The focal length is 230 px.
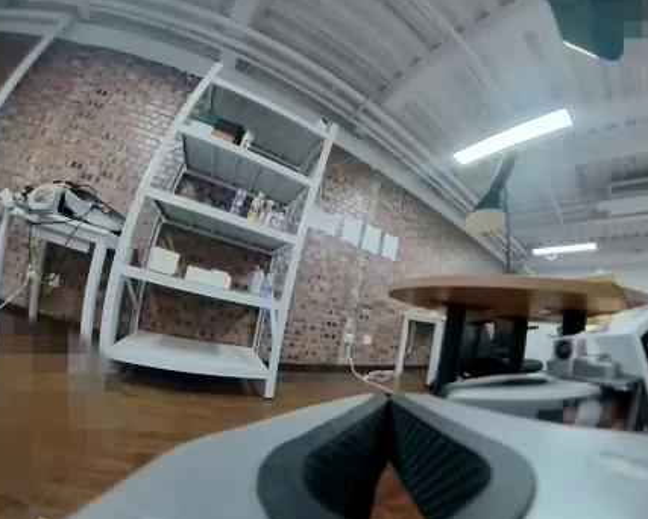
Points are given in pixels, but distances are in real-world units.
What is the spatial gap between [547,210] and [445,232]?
6.159 feet

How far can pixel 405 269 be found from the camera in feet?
8.469

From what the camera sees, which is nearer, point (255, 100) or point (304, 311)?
point (255, 100)

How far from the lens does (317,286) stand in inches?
81.80

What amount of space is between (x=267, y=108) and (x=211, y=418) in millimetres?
1774

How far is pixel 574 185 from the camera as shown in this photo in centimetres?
194.9

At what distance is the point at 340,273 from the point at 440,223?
183.9 centimetres

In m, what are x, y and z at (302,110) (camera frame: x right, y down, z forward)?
(-0.274, -1.595, 2.294)

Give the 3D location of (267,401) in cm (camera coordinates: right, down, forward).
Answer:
(-35.3, 80.6, 119.3)

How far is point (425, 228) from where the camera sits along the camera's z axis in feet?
9.289

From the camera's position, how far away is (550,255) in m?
3.344

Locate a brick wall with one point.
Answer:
[66, 140]

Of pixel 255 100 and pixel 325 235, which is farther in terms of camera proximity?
pixel 325 235

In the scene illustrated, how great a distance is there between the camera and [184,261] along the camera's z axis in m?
1.636

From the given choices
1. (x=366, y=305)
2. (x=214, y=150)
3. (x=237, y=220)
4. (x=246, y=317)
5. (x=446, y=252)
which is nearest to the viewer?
(x=237, y=220)

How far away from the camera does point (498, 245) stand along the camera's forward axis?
3860mm

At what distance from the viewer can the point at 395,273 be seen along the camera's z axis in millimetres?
2500

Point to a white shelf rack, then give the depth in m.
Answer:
[225, 246], 1.777 m

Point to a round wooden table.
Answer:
[521, 296]

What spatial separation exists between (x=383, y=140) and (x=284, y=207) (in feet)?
4.335
